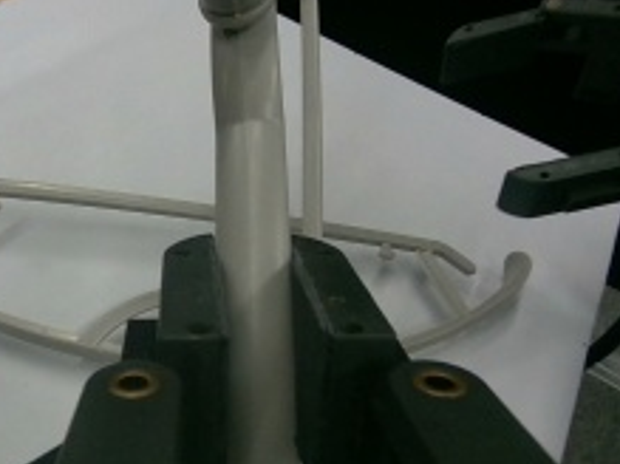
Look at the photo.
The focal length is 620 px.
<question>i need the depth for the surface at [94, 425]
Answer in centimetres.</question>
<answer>Approximately 6.0 centimetres</answer>
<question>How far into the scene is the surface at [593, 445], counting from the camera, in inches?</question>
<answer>Approximately 48.4 inches</answer>
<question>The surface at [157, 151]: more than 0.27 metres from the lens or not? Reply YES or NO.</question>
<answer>YES</answer>
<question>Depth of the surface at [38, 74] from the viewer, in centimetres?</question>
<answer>Approximately 41.7 centimetres</answer>
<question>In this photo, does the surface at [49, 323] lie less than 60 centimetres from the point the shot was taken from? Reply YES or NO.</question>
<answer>YES</answer>
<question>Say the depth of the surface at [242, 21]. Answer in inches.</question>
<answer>Approximately 4.8 inches</answer>
